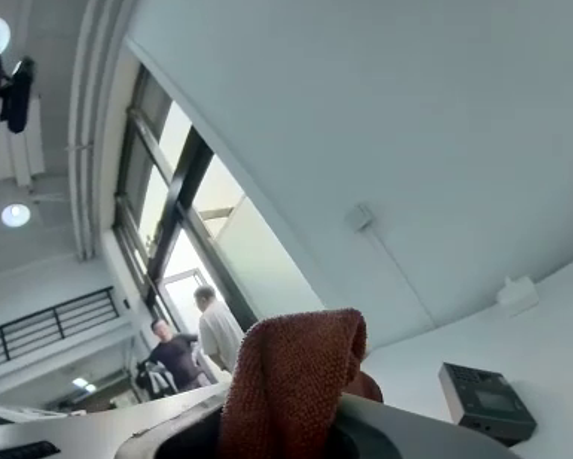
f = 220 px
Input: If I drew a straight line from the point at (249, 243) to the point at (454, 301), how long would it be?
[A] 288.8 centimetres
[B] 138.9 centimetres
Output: B
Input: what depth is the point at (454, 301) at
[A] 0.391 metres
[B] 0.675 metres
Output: B
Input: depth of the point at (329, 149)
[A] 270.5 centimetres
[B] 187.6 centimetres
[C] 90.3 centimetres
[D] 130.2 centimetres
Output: C
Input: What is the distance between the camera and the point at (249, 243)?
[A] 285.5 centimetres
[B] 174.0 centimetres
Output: B
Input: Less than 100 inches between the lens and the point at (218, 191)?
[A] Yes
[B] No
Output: A
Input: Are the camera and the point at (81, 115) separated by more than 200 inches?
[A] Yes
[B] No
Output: B
